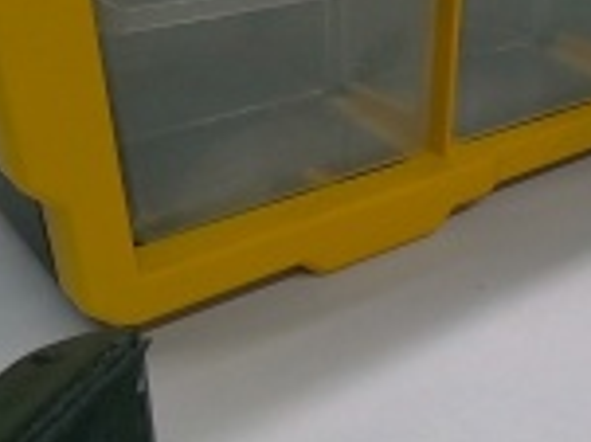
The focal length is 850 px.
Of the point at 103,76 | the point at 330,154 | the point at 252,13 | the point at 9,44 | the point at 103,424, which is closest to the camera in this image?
the point at 103,424

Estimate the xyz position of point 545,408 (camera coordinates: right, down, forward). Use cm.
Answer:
(7.1, 5.3, 22.9)

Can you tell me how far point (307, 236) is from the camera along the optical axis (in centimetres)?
27.6

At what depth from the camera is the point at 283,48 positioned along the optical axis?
26.3 cm

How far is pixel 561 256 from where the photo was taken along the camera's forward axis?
296mm

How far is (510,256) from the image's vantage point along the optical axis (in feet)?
0.974

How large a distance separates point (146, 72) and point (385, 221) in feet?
0.310

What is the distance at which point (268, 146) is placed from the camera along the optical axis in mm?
275

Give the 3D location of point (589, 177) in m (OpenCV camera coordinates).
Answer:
(0.124, -0.019, 0.347)

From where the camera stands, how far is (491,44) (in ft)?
1.012

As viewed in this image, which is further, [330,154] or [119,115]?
[330,154]

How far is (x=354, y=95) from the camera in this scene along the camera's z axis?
0.285 meters

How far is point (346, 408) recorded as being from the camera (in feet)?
0.769

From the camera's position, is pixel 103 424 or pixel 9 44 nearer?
pixel 103 424

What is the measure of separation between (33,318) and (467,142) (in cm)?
16.1

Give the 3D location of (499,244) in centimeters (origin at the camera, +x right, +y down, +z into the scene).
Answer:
(7.4, 0.8, 30.4)

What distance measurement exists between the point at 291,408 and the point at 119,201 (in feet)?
0.235

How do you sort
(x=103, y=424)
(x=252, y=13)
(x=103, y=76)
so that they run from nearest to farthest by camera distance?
1. (x=103, y=424)
2. (x=103, y=76)
3. (x=252, y=13)

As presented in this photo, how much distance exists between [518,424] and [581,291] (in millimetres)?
72

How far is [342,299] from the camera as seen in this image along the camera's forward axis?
0.279 metres

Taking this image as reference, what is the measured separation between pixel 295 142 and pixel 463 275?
0.072 meters

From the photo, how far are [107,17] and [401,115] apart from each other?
11.5 centimetres

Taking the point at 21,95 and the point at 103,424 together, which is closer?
the point at 103,424
